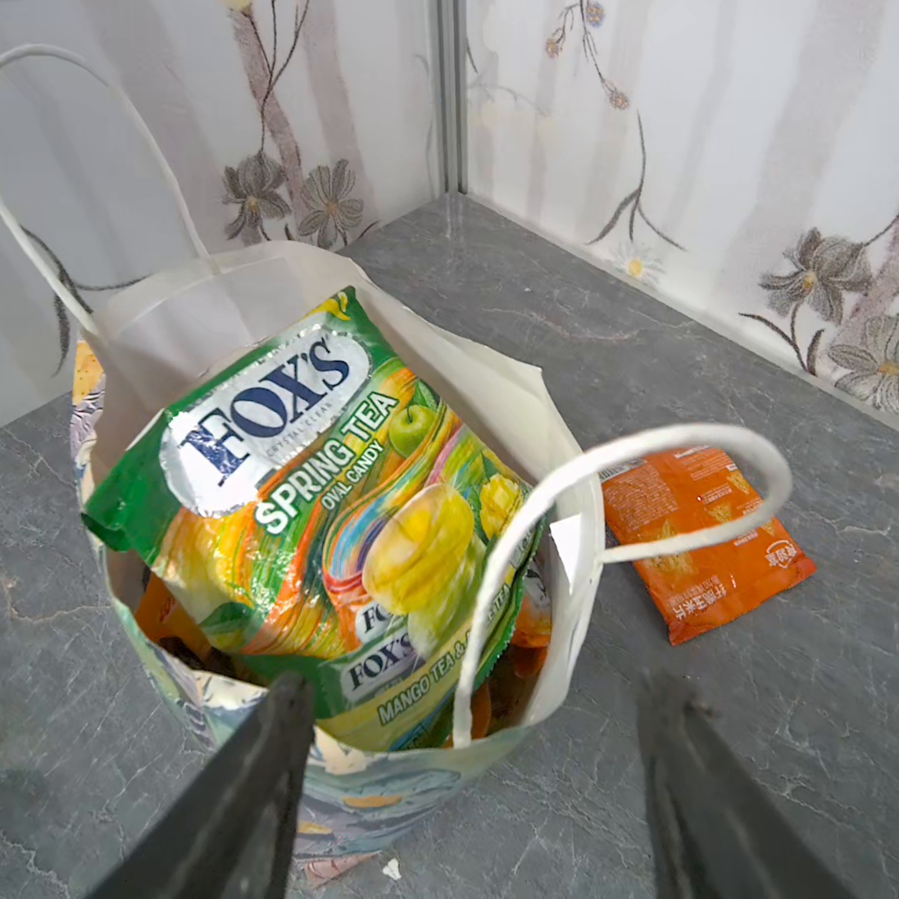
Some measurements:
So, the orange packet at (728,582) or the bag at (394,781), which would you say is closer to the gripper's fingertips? bag
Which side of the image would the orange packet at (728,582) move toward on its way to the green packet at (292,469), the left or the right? left
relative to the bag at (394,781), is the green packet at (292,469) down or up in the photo up
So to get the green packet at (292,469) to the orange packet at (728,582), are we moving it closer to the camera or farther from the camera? farther
